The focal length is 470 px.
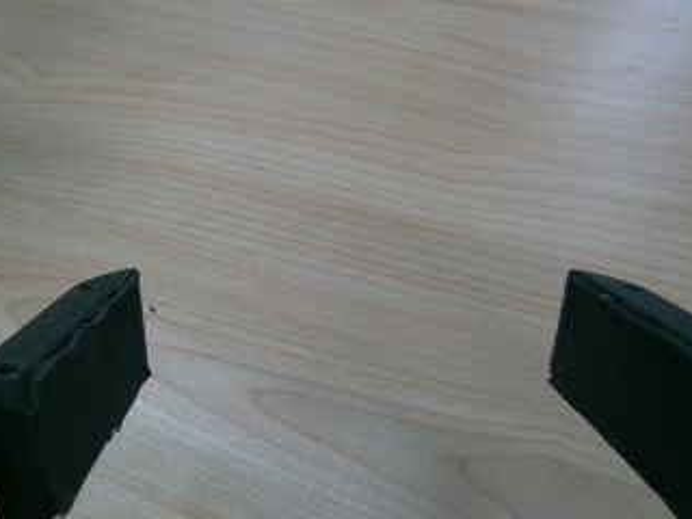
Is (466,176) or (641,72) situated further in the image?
(641,72)

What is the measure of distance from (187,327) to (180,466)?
42 mm

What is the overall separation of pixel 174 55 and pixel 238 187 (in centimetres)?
10.9

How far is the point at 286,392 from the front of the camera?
5.30 inches

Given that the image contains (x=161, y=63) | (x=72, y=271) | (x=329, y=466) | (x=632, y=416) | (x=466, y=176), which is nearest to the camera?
(x=632, y=416)

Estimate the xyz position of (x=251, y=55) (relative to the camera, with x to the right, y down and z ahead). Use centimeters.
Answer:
(-5.0, -10.8, 24.3)

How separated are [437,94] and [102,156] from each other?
0.155 meters

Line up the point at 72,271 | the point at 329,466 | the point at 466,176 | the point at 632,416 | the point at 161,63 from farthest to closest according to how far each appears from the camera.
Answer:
the point at 161,63
the point at 466,176
the point at 72,271
the point at 329,466
the point at 632,416

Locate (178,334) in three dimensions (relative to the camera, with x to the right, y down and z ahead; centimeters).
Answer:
(-5.3, 2.3, 14.4)

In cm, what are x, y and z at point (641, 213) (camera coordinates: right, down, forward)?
(11.1, -1.8, 18.6)

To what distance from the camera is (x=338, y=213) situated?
17.8cm

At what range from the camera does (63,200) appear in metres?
0.174

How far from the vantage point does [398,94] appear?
227 mm

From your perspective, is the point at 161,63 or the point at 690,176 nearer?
the point at 690,176

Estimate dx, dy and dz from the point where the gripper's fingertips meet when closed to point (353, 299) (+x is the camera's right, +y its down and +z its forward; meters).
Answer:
(0.003, 0.007, 0.042)

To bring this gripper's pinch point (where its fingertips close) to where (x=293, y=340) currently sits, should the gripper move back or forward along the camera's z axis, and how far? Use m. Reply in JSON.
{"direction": "forward", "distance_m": 0.032}

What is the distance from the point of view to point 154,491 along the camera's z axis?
0.382 feet

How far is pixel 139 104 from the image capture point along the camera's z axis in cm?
21.3

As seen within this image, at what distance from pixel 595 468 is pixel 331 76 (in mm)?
193

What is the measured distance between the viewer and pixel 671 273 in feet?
0.556

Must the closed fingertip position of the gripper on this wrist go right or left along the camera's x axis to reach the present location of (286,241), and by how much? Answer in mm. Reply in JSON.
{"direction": "left", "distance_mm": 21}

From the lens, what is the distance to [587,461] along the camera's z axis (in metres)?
0.129

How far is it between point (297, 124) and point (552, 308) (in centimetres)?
12.7

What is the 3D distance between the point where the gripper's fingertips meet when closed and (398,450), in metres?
0.049

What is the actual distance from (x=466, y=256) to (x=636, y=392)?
0.093 meters

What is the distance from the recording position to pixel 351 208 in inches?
7.07

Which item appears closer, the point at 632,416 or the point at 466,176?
the point at 632,416
